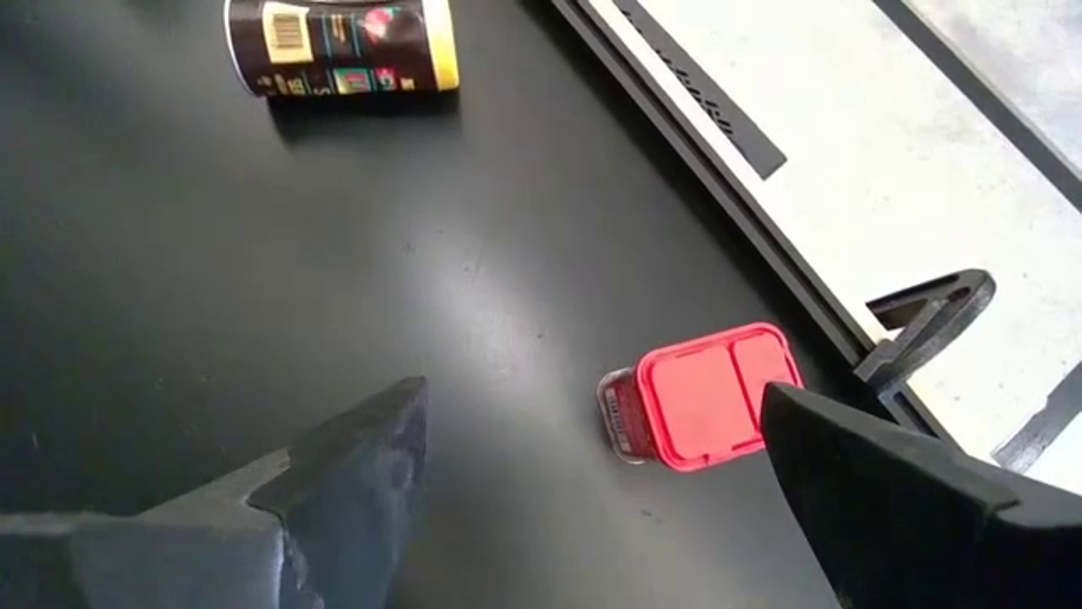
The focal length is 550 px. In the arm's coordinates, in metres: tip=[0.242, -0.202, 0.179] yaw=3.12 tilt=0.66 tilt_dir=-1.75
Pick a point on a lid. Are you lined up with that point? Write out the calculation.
Lid: pixel (704, 378)
Spot straight below the gripper: (527, 445)
Error right in the picture ≈ 0.062 m
Error up in the picture ≈ 0.022 m
Picture right, in the arm's axes = (cos(yaw), sin(yaw)) = (cos(3.12), sin(3.12)) = (-1.000, 0.022)
Picture up, in the arm's axes = (-sin(yaw), cos(yaw)) = (-0.022, -1.000)
Move = error right · picture right + error up · picture up = 0.062 · (-1.000, 0.022) + 0.022 · (-0.022, -1.000) = (-0.062, -0.021) m
Goal = tip + move = (0.242, -0.202) + (-0.062, -0.021) = (0.180, -0.223) m
Distance to move = √((-0.062)² + (-0.021)²) = 0.065 m
Lined up (within 0.02 m)? 0.065 ≥ 0.02, so no
